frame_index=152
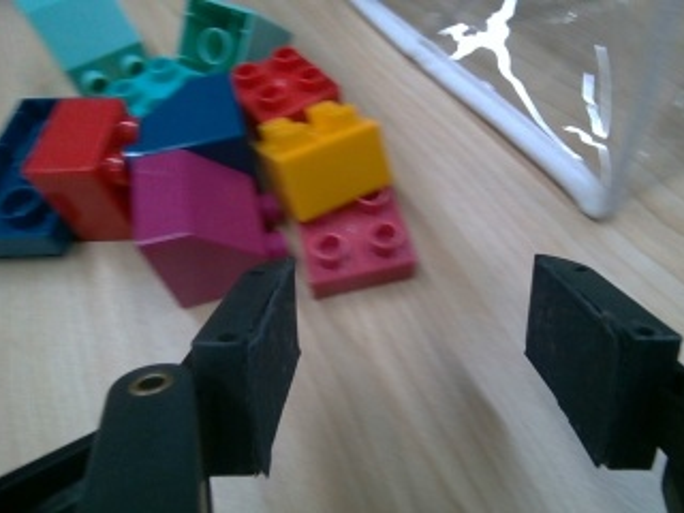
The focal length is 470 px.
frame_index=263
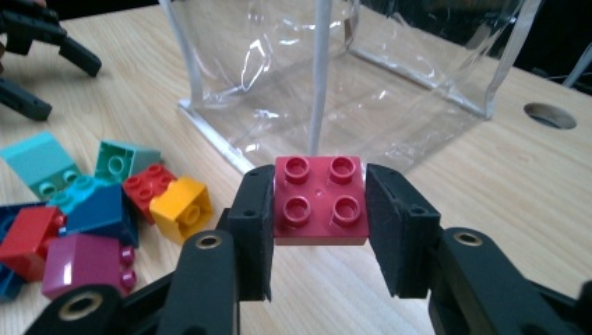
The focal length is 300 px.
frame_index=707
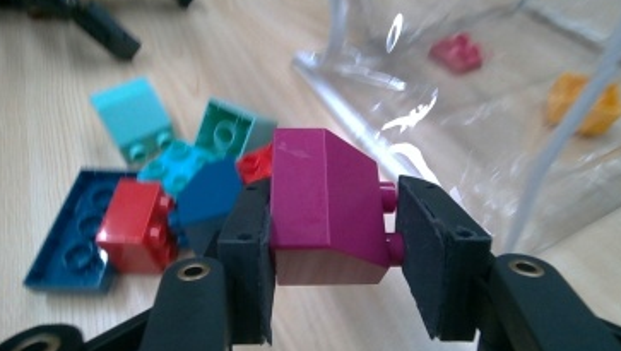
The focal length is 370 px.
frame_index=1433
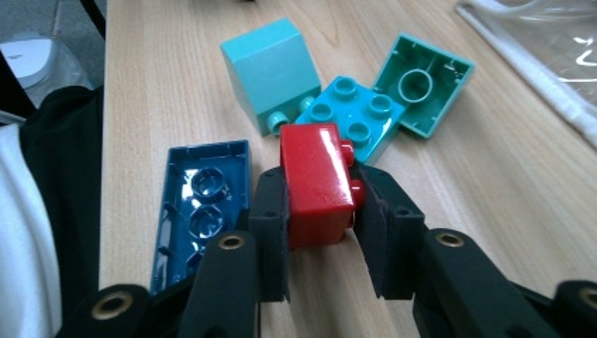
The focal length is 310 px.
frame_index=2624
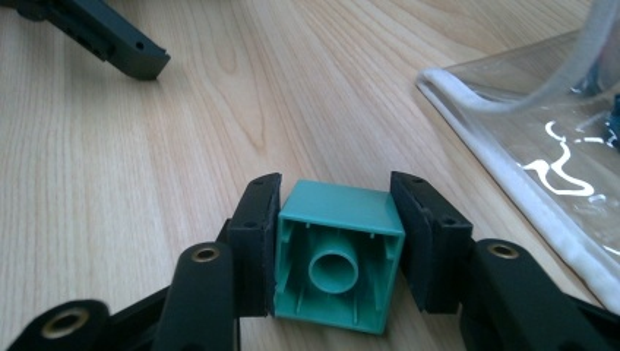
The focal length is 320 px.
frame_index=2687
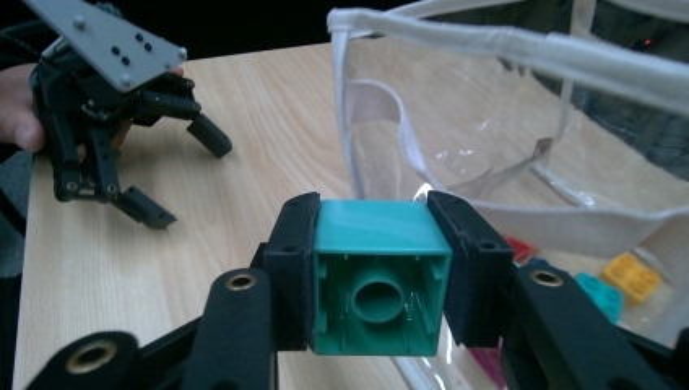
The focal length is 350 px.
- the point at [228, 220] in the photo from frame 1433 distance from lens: 0.102 m
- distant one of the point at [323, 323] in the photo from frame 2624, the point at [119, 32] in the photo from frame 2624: The point at [119, 32] in the photo from frame 2624
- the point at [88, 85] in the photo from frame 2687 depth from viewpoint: 0.221 m
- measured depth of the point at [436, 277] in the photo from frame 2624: 0.069 m
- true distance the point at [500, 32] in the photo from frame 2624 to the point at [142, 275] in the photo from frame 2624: 0.199 m
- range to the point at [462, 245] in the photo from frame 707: 0.069 m
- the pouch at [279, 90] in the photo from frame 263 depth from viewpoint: 0.335 m
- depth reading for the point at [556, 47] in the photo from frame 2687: 0.116 m
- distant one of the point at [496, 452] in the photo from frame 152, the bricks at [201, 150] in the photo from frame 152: The bricks at [201, 150] in the photo from frame 152
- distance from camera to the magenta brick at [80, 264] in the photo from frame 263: 0.156 m
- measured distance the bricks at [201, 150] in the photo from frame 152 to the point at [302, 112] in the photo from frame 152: 0.038 m
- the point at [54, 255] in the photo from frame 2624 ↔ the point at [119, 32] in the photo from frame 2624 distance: 0.085 m
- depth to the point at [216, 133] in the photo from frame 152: 0.138 m
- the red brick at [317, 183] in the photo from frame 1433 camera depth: 0.079 m
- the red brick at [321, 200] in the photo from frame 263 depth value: 0.104 m
